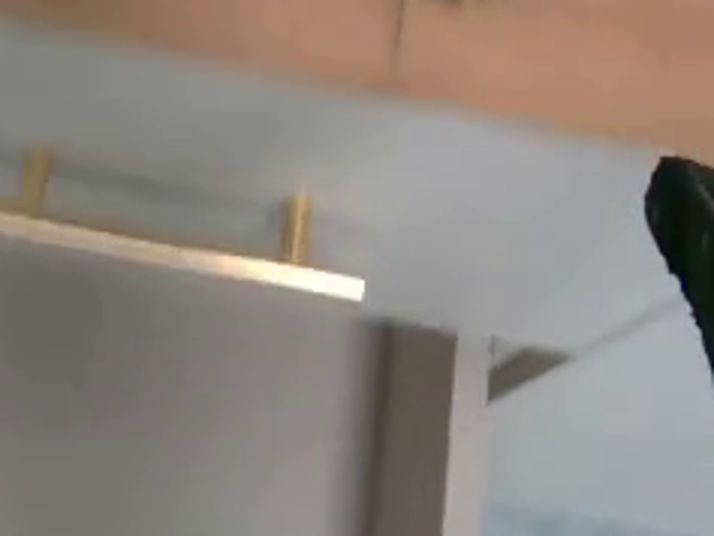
Looking at point <459, 233> and point <40, 130>, the camera sits closer to point <40, 130>.
Looking at point <625, 19> and point <426, 275>, the camera sits closer to point <625, 19>.
Looking at point <546, 158> and point <91, 513>, the camera sits closer to point <546, 158>.
Point <200, 176> is at a depth of 36.8 centimeters.
